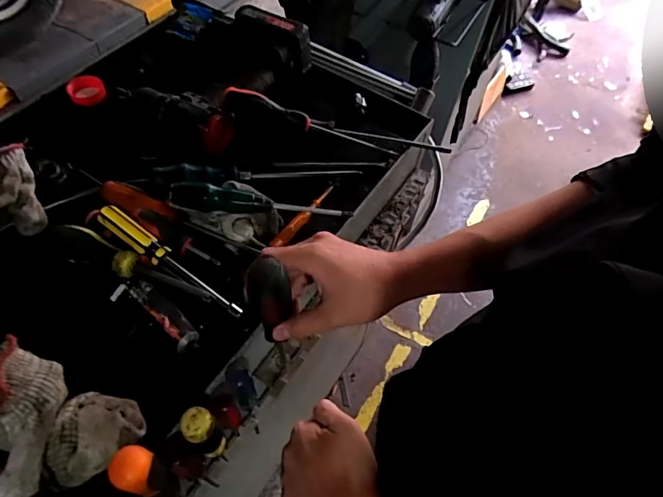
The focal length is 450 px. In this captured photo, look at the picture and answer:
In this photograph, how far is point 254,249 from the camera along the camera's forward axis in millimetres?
498

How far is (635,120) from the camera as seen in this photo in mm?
2327

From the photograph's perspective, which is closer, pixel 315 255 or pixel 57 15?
pixel 315 255

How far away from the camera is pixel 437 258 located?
0.390 meters

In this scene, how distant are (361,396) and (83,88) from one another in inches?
44.09

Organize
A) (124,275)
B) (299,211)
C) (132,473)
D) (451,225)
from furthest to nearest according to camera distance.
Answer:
(451,225) > (299,211) > (124,275) > (132,473)

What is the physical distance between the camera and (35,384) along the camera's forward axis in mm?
358

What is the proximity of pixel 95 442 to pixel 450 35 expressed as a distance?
974 millimetres

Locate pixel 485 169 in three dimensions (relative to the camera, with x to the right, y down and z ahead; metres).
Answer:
(0.689, -0.353, 2.030)

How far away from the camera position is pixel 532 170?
2039mm

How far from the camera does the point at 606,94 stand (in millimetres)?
2387

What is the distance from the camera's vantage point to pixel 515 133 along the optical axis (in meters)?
2.186

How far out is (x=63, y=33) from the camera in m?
1.997

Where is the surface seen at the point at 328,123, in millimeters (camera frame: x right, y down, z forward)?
(-4, -162, 588)

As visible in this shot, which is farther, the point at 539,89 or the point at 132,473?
the point at 539,89

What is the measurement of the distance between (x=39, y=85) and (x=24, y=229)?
6.122ft

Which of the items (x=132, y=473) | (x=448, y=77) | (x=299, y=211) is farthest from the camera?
(x=448, y=77)

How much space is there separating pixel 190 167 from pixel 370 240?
0.796 ft

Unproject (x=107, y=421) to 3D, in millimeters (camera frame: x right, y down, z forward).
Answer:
(-183, 142, 370)

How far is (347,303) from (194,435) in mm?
160

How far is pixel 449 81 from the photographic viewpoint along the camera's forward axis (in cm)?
103.2

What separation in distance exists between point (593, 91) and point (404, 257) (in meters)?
2.552

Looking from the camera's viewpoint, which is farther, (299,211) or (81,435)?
(299,211)
